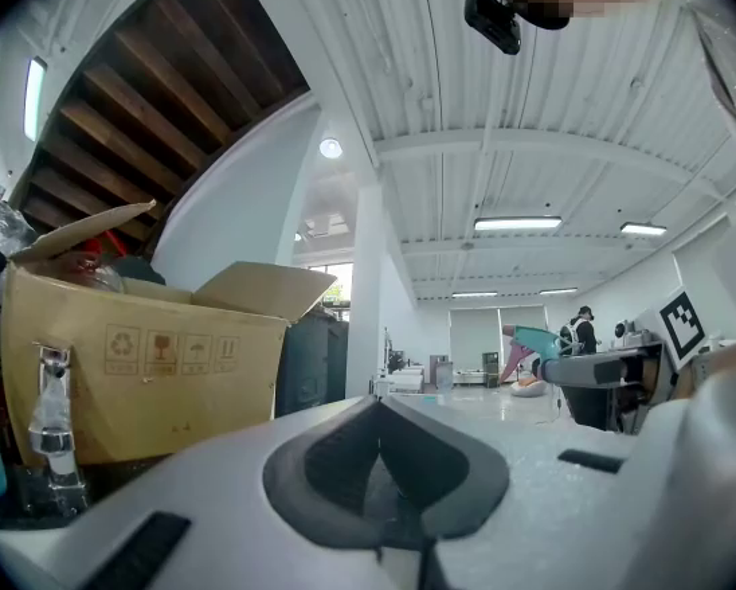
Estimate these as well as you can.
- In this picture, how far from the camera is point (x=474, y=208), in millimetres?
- 2275 millimetres
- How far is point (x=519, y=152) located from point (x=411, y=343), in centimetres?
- 461.9 centimetres
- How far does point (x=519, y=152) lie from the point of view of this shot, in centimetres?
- 146.3 centimetres
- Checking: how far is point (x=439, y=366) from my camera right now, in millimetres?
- 5261 millimetres
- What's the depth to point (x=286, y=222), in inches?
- 33.8 inches
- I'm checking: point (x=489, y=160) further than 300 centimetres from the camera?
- No
